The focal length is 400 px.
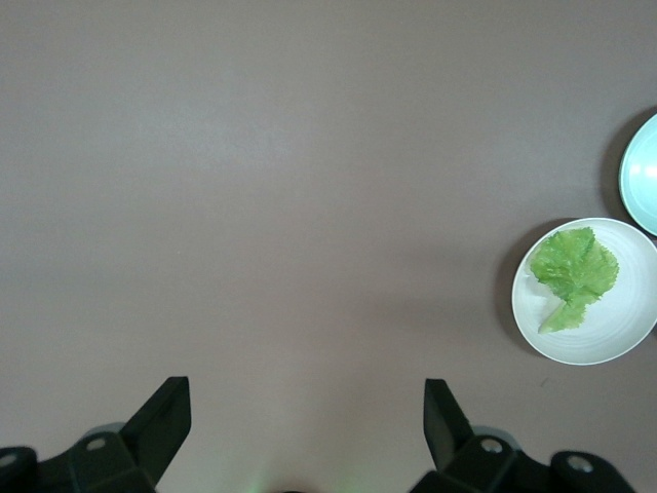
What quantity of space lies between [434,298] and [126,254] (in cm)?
48.6

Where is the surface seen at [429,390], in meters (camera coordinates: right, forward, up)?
(0.035, 0.142, -0.050)

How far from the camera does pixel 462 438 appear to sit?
113 millimetres

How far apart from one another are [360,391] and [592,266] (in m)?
0.404

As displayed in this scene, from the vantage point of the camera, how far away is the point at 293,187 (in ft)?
1.958

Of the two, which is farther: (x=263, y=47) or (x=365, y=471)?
(x=365, y=471)

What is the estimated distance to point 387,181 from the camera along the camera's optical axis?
0.592 metres

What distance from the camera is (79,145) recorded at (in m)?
0.595

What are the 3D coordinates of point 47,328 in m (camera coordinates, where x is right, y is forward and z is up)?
(-0.464, 0.644, -0.126)

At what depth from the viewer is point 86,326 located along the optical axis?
642 millimetres

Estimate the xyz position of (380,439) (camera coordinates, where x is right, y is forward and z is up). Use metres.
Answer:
(0.081, 0.660, -0.313)

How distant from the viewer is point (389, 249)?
1.996ft

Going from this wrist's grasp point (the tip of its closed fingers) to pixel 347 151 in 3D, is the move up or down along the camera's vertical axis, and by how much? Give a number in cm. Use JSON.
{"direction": "up", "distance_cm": 20.9}

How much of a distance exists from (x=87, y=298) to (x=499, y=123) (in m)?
0.689

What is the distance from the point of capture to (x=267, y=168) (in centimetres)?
59.4

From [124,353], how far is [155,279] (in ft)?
0.455

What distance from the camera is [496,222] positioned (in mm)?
598

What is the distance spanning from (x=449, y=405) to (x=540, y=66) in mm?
594

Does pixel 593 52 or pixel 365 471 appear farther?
pixel 365 471

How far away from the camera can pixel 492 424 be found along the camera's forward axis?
0.650 m

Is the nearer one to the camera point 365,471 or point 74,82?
point 74,82

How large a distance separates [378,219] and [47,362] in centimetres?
59.1

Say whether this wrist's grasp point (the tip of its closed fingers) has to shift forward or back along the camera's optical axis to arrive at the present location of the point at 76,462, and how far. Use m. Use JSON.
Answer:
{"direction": "back", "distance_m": 0.067}

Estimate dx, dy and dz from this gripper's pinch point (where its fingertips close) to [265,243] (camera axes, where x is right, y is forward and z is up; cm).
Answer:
(-9.2, 44.8, 7.3)

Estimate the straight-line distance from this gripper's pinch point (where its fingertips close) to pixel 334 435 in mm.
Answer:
555
